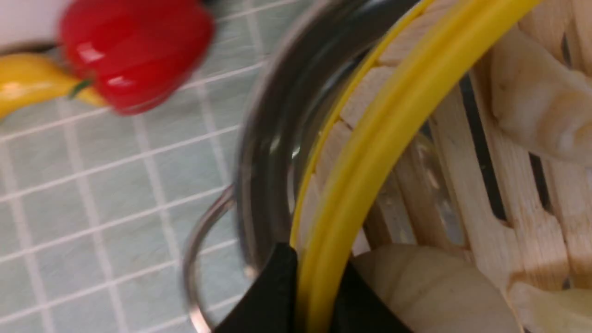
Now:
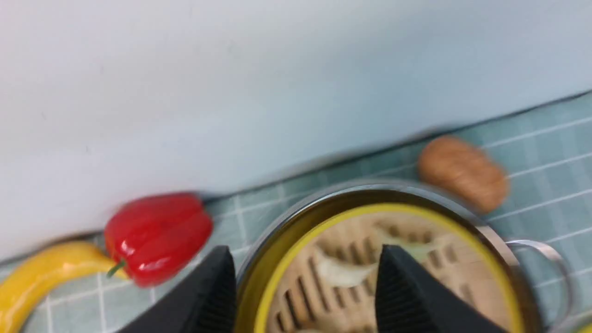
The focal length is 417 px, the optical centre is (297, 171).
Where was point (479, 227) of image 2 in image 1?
out of view
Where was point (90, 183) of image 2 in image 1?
out of view
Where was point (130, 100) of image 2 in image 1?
out of view
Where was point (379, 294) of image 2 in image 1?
on the gripper
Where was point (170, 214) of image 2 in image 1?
[150, 5]
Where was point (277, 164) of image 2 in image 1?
out of view
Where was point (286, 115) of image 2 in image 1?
out of view
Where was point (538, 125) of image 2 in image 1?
out of view
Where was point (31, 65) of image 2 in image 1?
out of view
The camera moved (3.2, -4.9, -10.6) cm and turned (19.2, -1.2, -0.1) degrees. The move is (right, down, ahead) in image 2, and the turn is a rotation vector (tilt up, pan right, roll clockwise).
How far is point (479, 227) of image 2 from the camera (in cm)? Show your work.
In image 1: out of view, so can't triangulate
Depth by eye ~ 35.2 cm
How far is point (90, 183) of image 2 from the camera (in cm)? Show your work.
In image 1: out of view, so can't triangulate
Depth by eye ~ 31.1 cm
